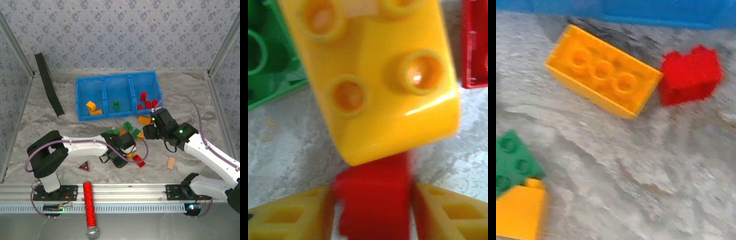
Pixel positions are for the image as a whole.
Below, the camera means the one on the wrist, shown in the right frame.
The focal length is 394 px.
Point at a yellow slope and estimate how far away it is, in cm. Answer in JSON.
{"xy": [515, 211], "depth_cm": 21.3}
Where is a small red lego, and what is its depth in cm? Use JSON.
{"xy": [692, 73], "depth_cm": 22.2}
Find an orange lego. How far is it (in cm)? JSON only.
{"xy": [603, 70], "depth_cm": 23.9}
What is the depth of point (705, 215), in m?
0.24
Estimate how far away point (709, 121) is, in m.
0.25
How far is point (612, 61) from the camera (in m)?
0.24
